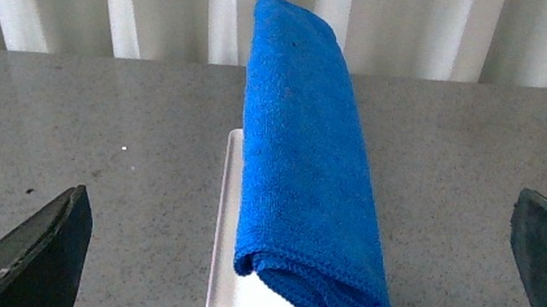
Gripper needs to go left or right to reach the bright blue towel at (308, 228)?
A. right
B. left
A.
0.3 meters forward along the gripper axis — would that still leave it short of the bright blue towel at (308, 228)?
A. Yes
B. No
B.
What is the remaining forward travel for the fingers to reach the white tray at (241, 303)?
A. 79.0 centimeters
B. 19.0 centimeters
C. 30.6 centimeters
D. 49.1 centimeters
B.
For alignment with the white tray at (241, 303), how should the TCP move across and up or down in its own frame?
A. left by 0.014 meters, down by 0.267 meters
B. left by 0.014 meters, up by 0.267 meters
A.
